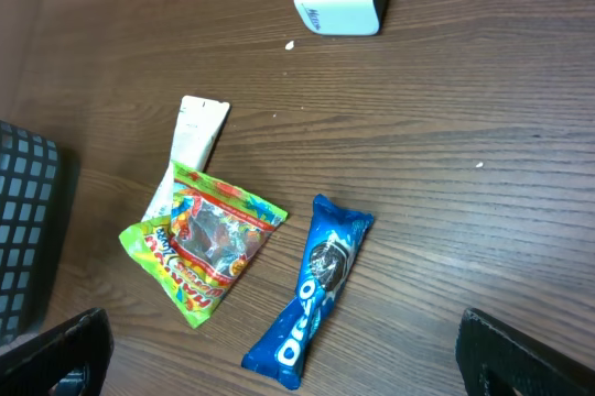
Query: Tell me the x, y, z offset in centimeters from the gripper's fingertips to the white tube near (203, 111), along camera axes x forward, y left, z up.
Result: (37.9, 10.4, 14.7)
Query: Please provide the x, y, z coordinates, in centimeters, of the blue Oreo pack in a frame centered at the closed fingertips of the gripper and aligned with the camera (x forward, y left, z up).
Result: (23.5, 0.6, -11.5)
